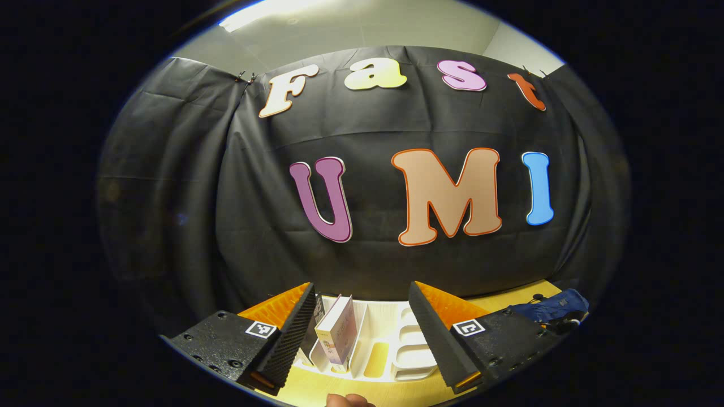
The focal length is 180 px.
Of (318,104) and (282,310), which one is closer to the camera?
(282,310)

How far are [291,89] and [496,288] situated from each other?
1.230 meters

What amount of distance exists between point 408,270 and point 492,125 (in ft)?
1.945

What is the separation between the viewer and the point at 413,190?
0.485 meters

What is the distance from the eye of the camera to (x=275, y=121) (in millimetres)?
588

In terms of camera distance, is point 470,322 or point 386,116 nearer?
point 470,322

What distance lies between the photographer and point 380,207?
1.721 ft

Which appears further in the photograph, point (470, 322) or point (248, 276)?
point (248, 276)

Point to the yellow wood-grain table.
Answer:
(317, 390)

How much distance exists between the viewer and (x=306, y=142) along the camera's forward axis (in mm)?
561

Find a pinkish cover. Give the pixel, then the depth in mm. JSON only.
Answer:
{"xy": [337, 330], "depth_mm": 281}

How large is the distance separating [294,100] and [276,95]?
0.402 ft

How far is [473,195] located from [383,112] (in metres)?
0.393

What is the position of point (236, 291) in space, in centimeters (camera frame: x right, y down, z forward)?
(-50.3, 39.1, 51.6)

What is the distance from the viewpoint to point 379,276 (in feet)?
1.845

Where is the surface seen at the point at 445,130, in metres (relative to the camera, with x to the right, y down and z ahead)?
(0.245, -0.249, 0.446)

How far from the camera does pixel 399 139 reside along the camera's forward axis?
0.484 metres

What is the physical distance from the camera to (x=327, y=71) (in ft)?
1.735

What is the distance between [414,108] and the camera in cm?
46.4
